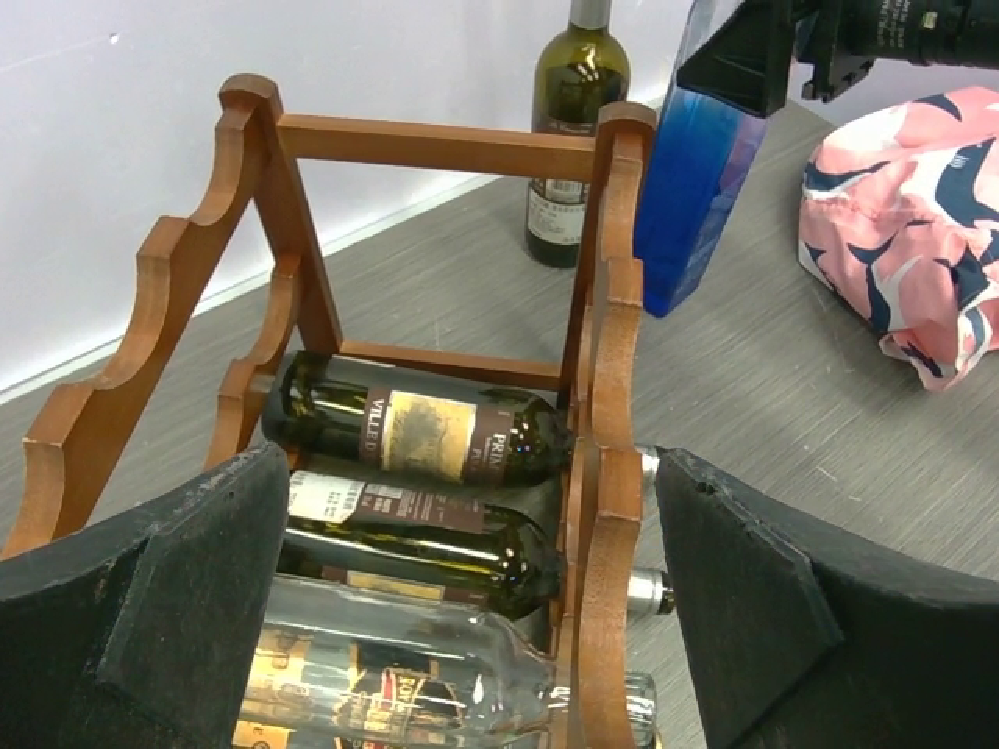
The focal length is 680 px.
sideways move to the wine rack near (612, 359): 57mm right
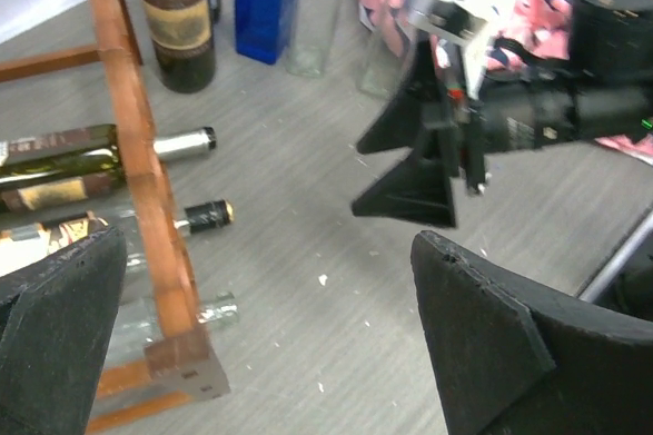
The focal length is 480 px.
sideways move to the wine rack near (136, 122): 85mm left
